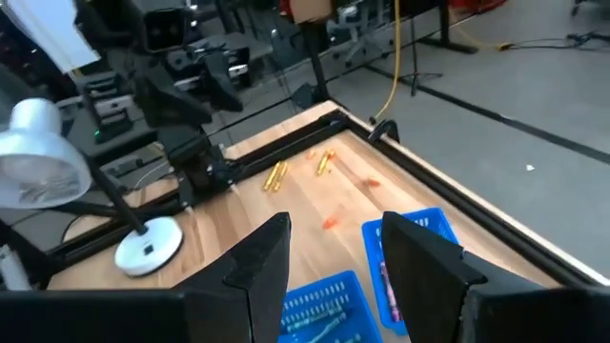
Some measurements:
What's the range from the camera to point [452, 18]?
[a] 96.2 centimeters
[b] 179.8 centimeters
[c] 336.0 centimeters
c
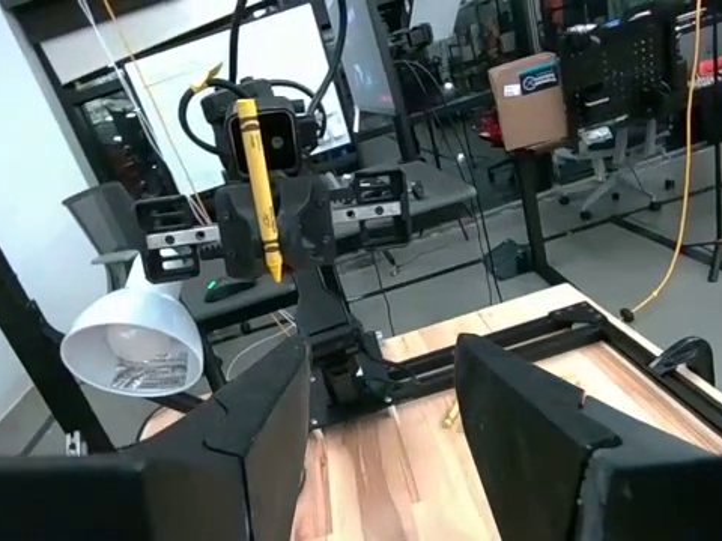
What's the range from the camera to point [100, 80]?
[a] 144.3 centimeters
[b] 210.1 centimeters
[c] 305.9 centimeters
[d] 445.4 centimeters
c
